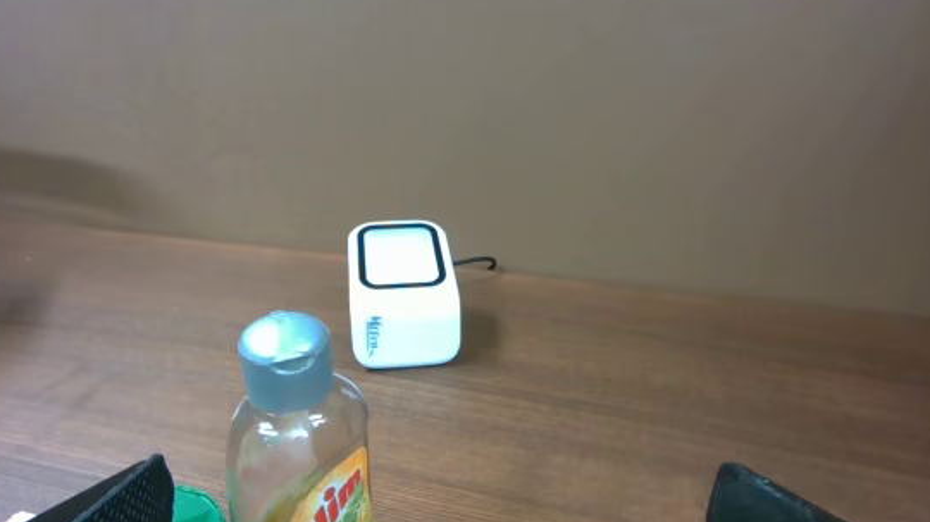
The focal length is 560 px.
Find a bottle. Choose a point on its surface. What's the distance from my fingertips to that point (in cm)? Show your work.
Where the fingertips would meet: pixel (439, 490), depth: about 9.5 cm
Bottle: pixel (298, 455), depth: about 19.9 cm
Forward = object depth - fingertip depth = 19.9 - 9.5 = 10.4 cm
Right of the fingertips: about -5.0 cm
Down from the fingertips: about 2.6 cm
Total distance = sqrt(forward^2 + right^2 + down^2) = sqrt(10.4^2 + (-5.0)^2 + 2.6^2) = 11.8 cm
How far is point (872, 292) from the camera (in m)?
0.557
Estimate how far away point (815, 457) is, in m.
0.372
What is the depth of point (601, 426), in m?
0.400
